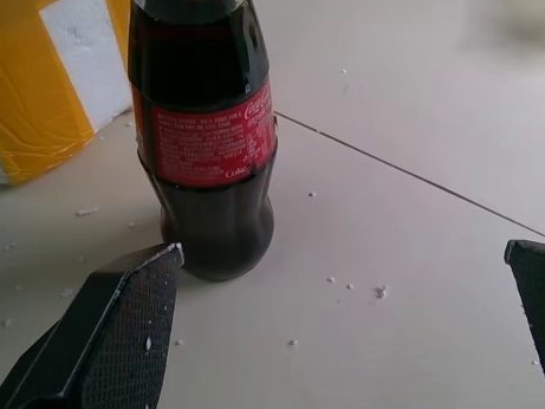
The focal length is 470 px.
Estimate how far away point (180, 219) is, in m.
0.20
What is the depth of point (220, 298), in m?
0.23
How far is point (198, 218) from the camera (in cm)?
19.8
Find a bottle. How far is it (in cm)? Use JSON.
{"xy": [198, 51], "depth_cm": 14.2}
